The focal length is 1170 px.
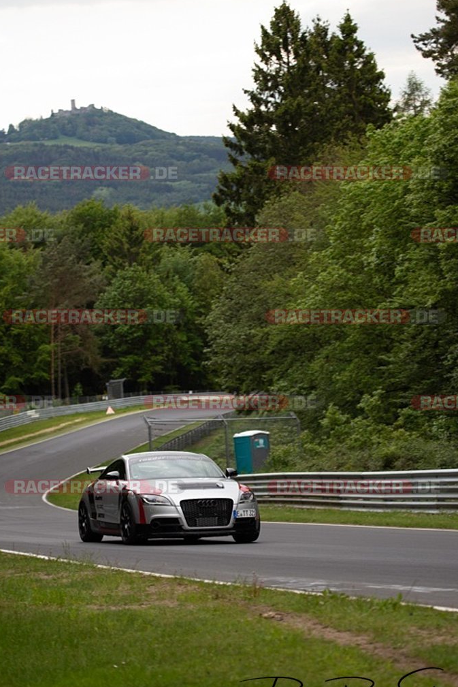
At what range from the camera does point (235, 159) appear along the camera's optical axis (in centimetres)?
7360

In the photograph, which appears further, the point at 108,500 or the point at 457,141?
the point at 457,141

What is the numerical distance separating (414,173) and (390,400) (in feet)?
28.5

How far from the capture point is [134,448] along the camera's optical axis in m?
64.2

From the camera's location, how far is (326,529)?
20569 mm

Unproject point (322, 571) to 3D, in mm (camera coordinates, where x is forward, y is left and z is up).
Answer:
(12790, -1021, -2478)

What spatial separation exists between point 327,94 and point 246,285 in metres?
21.5

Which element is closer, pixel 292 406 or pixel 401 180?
pixel 401 180

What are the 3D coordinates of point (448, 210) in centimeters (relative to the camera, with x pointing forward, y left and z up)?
(3309, -618, 374)

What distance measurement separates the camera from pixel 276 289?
54.8 meters

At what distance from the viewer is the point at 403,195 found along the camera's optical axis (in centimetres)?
4001

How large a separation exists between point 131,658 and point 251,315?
49067mm

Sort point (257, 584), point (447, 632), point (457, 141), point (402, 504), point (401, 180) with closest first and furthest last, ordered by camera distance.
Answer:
1. point (447, 632)
2. point (257, 584)
3. point (402, 504)
4. point (457, 141)
5. point (401, 180)

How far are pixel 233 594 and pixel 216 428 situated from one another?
5031cm

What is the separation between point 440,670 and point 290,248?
5152 centimetres

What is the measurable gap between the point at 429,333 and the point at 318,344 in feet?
35.9

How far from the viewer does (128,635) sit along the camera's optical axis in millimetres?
8251

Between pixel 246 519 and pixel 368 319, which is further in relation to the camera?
pixel 368 319

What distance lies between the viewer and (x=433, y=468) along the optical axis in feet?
84.7

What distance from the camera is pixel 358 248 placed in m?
46.2

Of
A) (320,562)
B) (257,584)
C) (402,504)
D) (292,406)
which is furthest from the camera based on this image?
(292,406)

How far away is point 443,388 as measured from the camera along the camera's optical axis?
40404mm

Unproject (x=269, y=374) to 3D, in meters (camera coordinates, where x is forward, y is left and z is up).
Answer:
(53.45, -1.86, -1.42)
